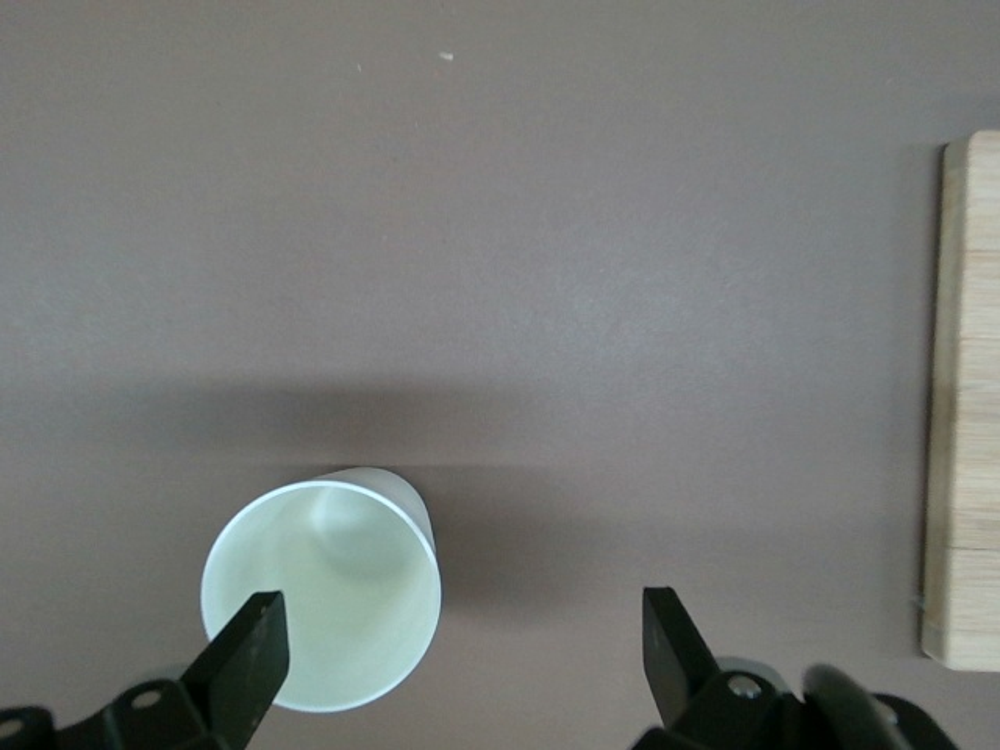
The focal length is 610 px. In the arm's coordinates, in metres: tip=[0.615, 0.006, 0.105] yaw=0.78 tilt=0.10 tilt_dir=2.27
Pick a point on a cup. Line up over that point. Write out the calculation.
Cup: pixel (341, 539)
Going straight down, the gripper lands at: (475, 506)
Gap right in the picture: about -0.061 m
Gap up in the picture: about -0.014 m
Picture right, in the arm's axes = (cos(yaw), sin(yaw)) = (cos(0.78), sin(0.78)) = (0.711, 0.703)
Picture up, in the arm's axes = (-sin(yaw), cos(yaw)) = (-0.703, 0.711)
Move = gap right * picture right + gap up * picture up = -0.061 * (0.711, 0.703) + (-0.014) * (-0.703, 0.711) = (-0.034, -0.053) m
New position = tip + move = (0.615, 0.006) + (-0.034, -0.053) = (0.581, -0.047) m
Length of the move = sqrt((-0.034)^2 + (-0.053)^2) = 0.063 m
Already lined up (within 0.02 m)? 0.063 >= 0.02, so no
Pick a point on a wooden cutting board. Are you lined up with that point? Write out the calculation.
Wooden cutting board: pixel (963, 477)
Going straight down, the gripper lands at: (475, 506)
Gap right in the picture: about 0.215 m
Gap up in the picture: about 0.011 m
Picture right, in the arm's axes = (cos(yaw), sin(yaw)) = (cos(0.78), sin(0.78)) = (0.711, 0.703)
Picture up, in the arm's axes = (-sin(yaw), cos(yaw)) = (-0.703, 0.711)
Move = gap right * picture right + gap up * picture up = 0.215 * (0.711, 0.703) + 0.011 * (-0.703, 0.711) = (0.145, 0.159) m
New position = tip + move = (0.615, 0.006) + (0.145, 0.159) = (0.760, 0.165) m
Length of the move = sqrt(0.145^2 + 0.159^2) = 0.215 m
Lined up (within 0.02 m)? 0.215 >= 0.02, so no
